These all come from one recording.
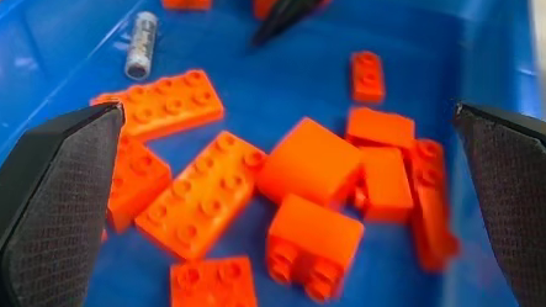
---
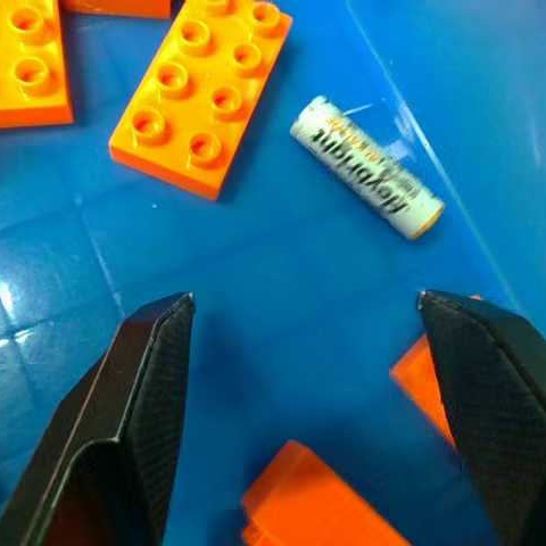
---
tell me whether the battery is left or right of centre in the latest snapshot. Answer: Right.
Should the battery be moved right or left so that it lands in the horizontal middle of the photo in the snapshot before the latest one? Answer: Right.
